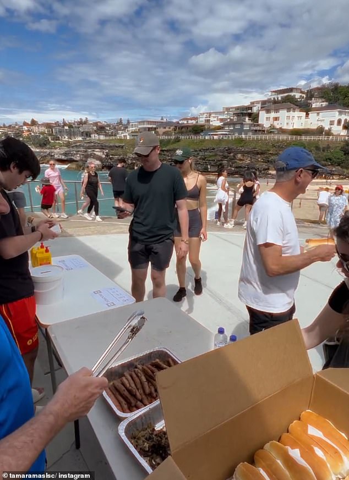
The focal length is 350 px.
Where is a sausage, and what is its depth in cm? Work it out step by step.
Location: (139, 387)
Edge pixels: (131, 370), (146, 405)
Span in pixels = √((146 − 131)² + (405 − 370)²) = 38 px
Real span ≈ 12.4 cm
Depth = focal length × real span / span in pixels = 350 × 12.4 / 38 = 114.2 cm
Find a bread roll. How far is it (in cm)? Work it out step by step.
Location: (318, 446)
Edge pixels: (291, 423), (344, 468)
Span in pixels = √((344 − 291)² + (468 − 423)²) = 70 px
Real span ≈ 17.9 cm
Depth = focal length × real span / span in pixels = 350 × 17.9 / 70 = 89.5 cm
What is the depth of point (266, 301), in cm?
153.4
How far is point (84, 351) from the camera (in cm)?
128.8
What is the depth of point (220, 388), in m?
0.84
